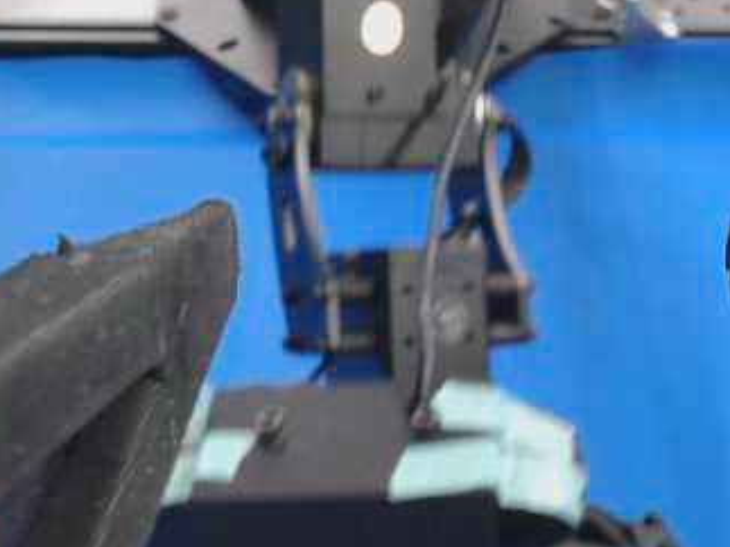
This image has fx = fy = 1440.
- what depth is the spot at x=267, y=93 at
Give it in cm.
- Around 65.0 cm.
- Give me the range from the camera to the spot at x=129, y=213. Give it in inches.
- Around 24.8 in.
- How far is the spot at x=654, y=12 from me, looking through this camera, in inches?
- Looks like 27.4 in.
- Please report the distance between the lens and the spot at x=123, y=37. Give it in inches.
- 27.3 in, roughly.
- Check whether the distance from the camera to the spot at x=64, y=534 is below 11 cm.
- No.
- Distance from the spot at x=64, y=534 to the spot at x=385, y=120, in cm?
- That's roughly 25.2 cm.
